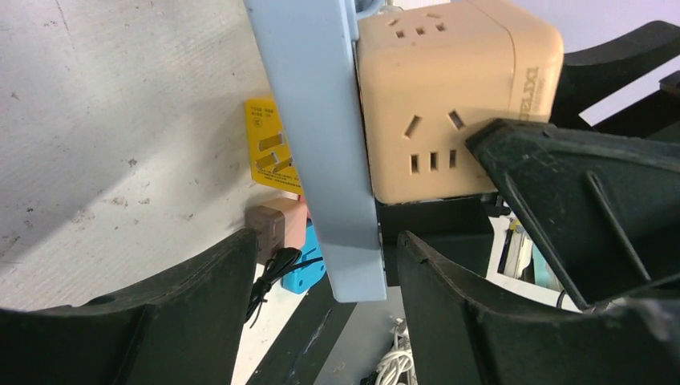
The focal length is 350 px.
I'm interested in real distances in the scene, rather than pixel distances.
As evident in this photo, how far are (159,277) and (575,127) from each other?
202 millimetres

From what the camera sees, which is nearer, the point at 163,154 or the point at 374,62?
the point at 374,62

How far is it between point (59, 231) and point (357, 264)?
132 mm

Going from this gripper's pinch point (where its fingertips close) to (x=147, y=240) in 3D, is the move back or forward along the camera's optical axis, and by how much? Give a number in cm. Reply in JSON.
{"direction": "forward", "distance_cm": 4.0}

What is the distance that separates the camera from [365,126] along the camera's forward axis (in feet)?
0.384

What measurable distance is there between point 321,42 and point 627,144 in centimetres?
9.7

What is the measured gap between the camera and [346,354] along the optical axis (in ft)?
1.663

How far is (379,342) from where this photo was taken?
2.125 ft

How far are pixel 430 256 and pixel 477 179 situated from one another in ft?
0.106

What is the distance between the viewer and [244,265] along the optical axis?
13.2 cm

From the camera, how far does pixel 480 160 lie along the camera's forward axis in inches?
4.14

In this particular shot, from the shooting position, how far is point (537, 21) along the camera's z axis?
10.1 cm

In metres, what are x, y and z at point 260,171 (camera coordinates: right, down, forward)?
(-0.054, -0.018, 0.242)

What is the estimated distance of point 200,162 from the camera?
20.8 cm

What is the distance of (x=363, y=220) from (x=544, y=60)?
0.266 ft

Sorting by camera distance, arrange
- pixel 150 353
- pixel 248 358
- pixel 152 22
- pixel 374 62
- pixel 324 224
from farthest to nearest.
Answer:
1. pixel 248 358
2. pixel 152 22
3. pixel 324 224
4. pixel 374 62
5. pixel 150 353

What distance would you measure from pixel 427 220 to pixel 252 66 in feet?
0.504

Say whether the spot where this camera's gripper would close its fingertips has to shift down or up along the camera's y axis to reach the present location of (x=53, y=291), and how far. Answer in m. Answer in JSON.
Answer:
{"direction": "down", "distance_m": 0.026}

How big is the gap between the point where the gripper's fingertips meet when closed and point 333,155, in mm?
42

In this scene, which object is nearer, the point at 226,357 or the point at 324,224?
the point at 226,357

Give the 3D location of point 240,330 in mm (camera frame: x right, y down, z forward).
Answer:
(-36, 50, 129)

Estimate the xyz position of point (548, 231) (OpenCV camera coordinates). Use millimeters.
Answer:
(73, 12, 120)

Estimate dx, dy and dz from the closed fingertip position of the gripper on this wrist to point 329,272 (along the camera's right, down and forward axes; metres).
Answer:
(0.001, 0.018, 0.012)

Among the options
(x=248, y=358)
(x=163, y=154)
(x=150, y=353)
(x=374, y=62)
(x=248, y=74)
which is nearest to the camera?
(x=150, y=353)

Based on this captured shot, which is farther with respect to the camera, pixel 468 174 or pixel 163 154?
pixel 163 154

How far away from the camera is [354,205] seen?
13.6 cm

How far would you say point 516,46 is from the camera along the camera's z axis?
0.095 metres
